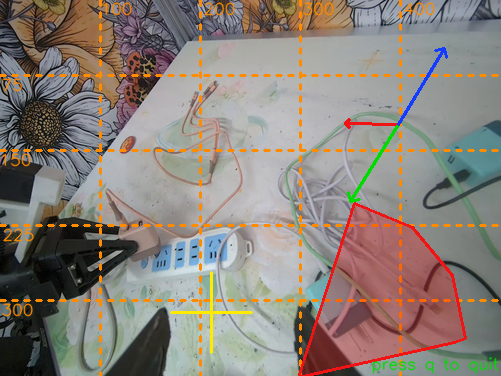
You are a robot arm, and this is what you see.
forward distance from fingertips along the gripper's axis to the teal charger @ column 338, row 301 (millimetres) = 71
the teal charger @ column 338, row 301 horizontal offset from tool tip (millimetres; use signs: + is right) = +101
